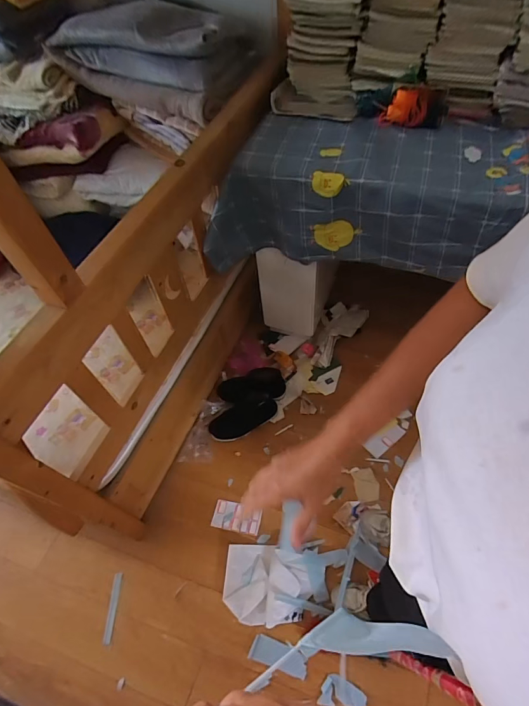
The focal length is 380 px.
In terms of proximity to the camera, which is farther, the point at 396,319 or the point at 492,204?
the point at 396,319

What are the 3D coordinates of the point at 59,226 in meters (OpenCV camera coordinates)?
(-0.822, -0.495, 1.667)

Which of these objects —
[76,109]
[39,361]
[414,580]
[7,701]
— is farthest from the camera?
[76,109]

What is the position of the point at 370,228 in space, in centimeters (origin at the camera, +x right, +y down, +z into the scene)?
(30.5, -34.1, 108.0)

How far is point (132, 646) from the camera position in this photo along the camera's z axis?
1.059 metres

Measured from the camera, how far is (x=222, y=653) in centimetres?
101.0

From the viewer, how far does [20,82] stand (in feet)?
4.688

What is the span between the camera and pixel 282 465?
0.411m

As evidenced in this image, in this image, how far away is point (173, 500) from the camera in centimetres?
128.7

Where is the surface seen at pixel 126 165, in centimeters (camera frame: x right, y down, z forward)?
(-48.1, -65.2, 146.3)

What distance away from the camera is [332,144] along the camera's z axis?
3.603 ft

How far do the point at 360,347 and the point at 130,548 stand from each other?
1130 millimetres

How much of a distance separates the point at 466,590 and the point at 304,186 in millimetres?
1046

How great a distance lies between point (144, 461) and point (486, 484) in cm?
116.6

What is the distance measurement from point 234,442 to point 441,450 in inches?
48.51

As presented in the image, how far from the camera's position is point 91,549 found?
4.034 ft

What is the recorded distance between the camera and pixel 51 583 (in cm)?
116.5

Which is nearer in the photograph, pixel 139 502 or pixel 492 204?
pixel 492 204

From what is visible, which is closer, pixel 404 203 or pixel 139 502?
pixel 404 203

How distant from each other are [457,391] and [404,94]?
115.5 centimetres

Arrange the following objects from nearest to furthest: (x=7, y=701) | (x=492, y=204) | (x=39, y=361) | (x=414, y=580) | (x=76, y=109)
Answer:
(x=414, y=580)
(x=39, y=361)
(x=492, y=204)
(x=7, y=701)
(x=76, y=109)

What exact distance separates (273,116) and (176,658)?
1600 millimetres

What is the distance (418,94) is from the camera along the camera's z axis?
1.071 m
